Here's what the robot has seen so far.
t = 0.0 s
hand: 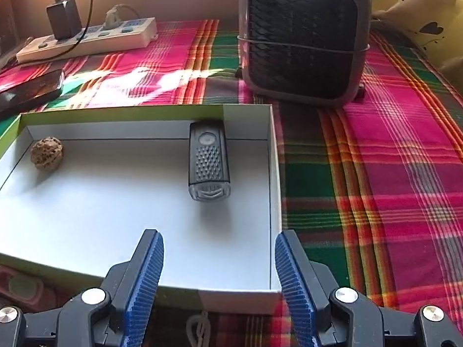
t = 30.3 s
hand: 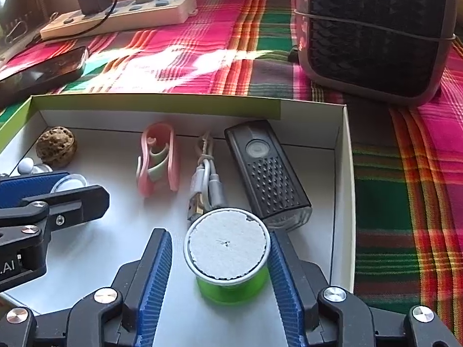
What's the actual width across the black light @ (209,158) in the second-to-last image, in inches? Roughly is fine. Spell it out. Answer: one inch
